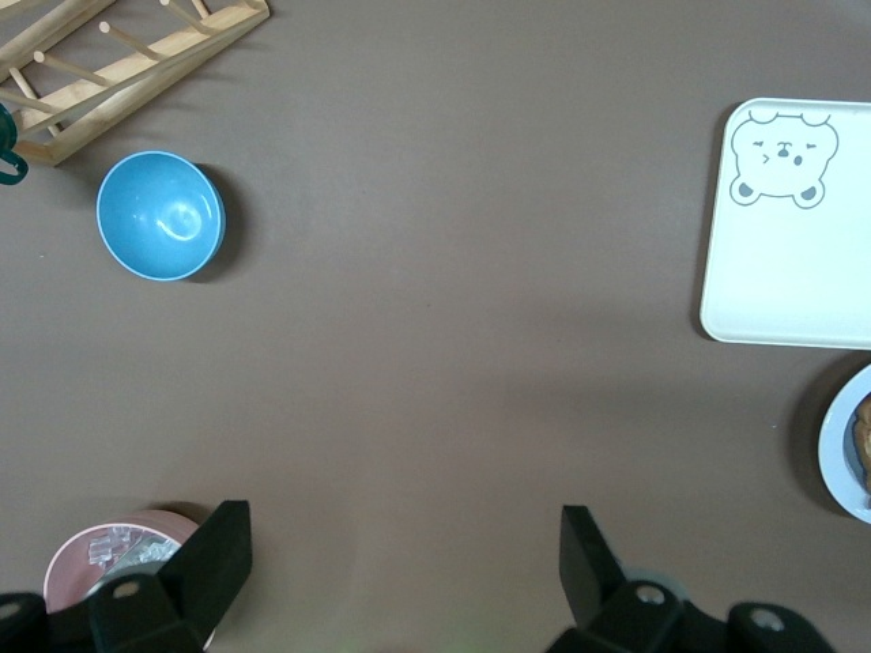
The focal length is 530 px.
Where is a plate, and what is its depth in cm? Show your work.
Location: (787, 272)
Edge pixels: (784, 345), (797, 100)
Size in pixels = √((797 − 784)² + (345 − 100)²) = 245 px
Actual size ≈ 26.9 cm
Distance from the camera = focal length × actual size ÷ size in pixels = 530 × 26.9 ÷ 245 = 58.2 cm
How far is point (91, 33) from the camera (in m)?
0.576
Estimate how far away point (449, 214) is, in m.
0.596
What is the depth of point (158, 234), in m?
0.594
